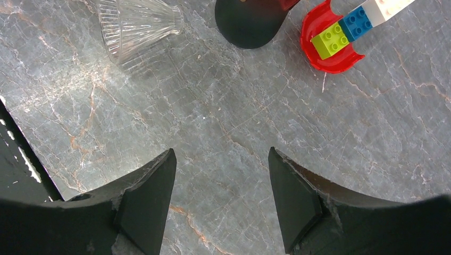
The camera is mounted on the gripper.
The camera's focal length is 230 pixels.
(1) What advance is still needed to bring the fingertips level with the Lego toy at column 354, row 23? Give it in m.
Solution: 0.199
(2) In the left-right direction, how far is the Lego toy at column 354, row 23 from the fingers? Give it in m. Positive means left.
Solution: -0.163
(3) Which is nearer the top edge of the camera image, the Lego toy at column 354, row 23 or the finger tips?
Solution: the Lego toy at column 354, row 23
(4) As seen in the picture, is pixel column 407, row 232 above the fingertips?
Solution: no
